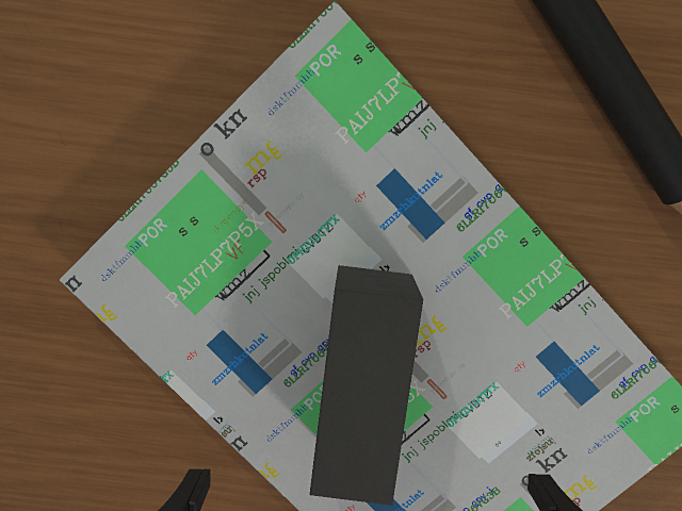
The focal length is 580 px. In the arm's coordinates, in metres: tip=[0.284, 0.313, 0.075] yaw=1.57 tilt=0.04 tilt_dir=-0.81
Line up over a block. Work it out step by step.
Block: pixel (366, 384)
Spot straight below the gripper: (366, 414)
Offset right in the picture ~ 0.000 m
Offset up in the picture ~ 0.011 m
Picture right, in the arm's axes = (cos(yaw), sin(yaw)) = (cos(1.57), sin(1.57)) = (0.001, 1.000)
Picture up, in the arm's axes = (-sin(yaw), cos(yaw)) = (-1.000, 0.001)
Move = offset right * picture right + offset up * picture up = 0.000 * (0.001, 1.000) + 0.011 * (-1.000, 0.001) = (-0.011, 0.000) m
New position = tip + move = (0.284, 0.313) + (-0.011, 0.000) = (0.273, 0.313) m
Length of the move = sqrt((-0.011)**2 + 0.000**2) = 0.011 m
Lined up already (within 0.02 m)? 0.011 < 0.02, so yes
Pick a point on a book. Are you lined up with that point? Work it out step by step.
Book: pixel (386, 202)
Spot straight below the gripper: (366, 414)
Offset right in the picture ~ 0.007 m
Offset up in the picture ~ 0.070 m
Picture right, in the arm's axes = (cos(yaw), sin(yaw)) = (cos(1.57), sin(1.57)) = (0.001, 1.000)
Picture up, in the arm's axes = (-sin(yaw), cos(yaw)) = (-1.000, 0.001)
Move = offset right * picture right + offset up * picture up = 0.007 * (0.001, 1.000) + 0.070 * (-1.000, 0.001) = (-0.070, 0.007) m
New position = tip + move = (0.284, 0.313) + (-0.070, 0.007) = (0.214, 0.320) m
Length of the move = sqrt((-0.070)**2 + 0.007**2) = 0.070 m
Lined up (within 0.02 m)? 0.070 >= 0.02, so no
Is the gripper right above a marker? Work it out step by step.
Marker: pixel (619, 92)
Spot straight below the gripper: (366, 414)
Offset right in the picture ~ 0.094 m
Offset up in the picture ~ 0.113 m
Picture right, in the arm's axes = (cos(yaw), sin(yaw)) = (cos(1.57), sin(1.57)) = (0.001, 1.000)
Picture up, in the arm's axes = (-sin(yaw), cos(yaw)) = (-1.000, 0.001)
Move = offset right * picture right + offset up * picture up = 0.094 * (0.001, 1.000) + 0.113 * (-1.000, 0.001) = (-0.113, 0.094) m
New position = tip + move = (0.284, 0.313) + (-0.113, 0.094) = (0.171, 0.407) m
Length of the move = sqrt((-0.113)**2 + 0.094**2) = 0.147 m
Lined up (within 0.02 m)? 0.147 >= 0.02, so no
